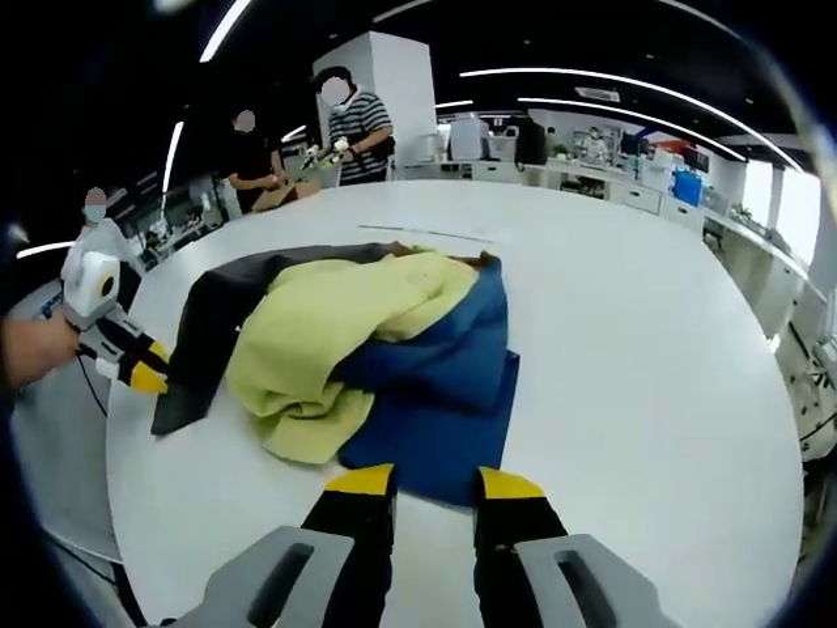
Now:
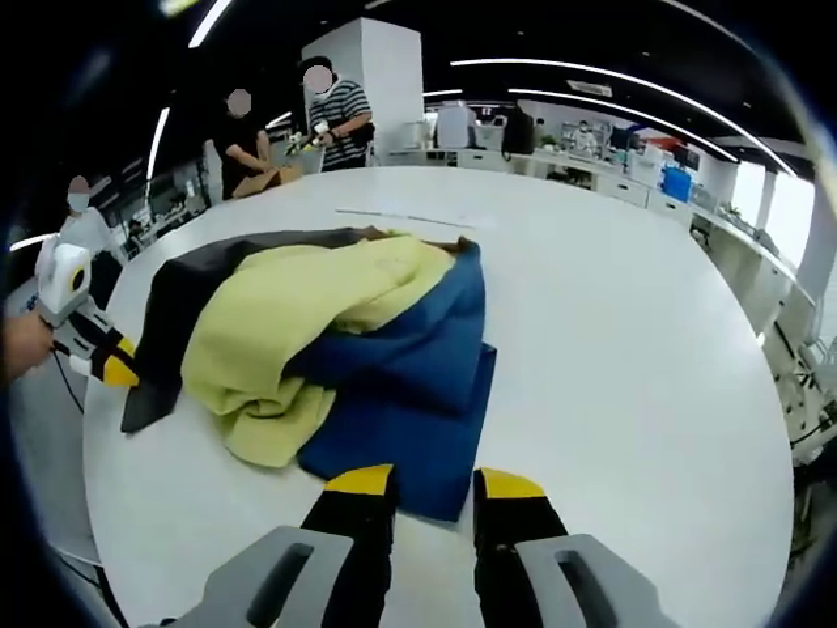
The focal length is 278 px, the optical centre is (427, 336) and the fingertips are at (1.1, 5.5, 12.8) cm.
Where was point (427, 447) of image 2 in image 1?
[459, 444]
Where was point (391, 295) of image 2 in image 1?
[423, 307]
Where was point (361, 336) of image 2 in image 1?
[396, 344]
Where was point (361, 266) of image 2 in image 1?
[393, 280]
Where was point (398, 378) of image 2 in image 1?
[429, 383]
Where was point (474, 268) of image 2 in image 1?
[496, 281]
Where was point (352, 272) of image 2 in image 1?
[385, 286]
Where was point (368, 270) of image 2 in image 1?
[399, 284]
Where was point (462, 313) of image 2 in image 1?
[486, 323]
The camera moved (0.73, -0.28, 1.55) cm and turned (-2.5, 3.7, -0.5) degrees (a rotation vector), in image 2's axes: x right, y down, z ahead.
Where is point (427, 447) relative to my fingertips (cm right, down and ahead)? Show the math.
Match in image 1: (459, 444)
Lens distortion: small
Without the rotation = (459, 444) rotated by (2.5, -3.7, 0.5) degrees = (440, 430)
Shift in y = 430 - 447 = -17 px
Pixels from centre = 430 - 336 = 94 px
Depth = (focal length * move down - pixels from centre * move ahead) / shift = (278 * (-0.28) - 94 * 1.55) / (-17) = (-77.84 - 145.7) / (-17) = -223.54 / (-17) = 13.1 cm
Right of the camera: about 0.0 cm
Down from the camera: about 5.6 cm
From the fingertips = (right, down, depth) - fingertips = (0.0, 5.6, 13.1) - (1.1, 5.5, 12.8) = (-1.1, 0.1, 0.3) cm
Would closing now pinch that exact spot? yes
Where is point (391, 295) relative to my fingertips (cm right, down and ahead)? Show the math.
Match in image 1: (423, 307)
Lens distortion: too large to triangulate
Depth: about 15.6 cm
Right of the camera = (x - centre x) * depth / focal length = (391 - 427) * 15.6 / 278 = -2.0 cm
Down from the camera = (y - centre y) * depth / focal length = (295 - 336) * 15.6 / 278 = -2.3 cm
From the fingertips = (right, down, depth) - fingertips = (-2.0, -2.3, 15.6) - (1.1, 5.5, 12.8) = (-3.1, -7.8, 2.8) cm
Would closing now pinch that exact spot? no
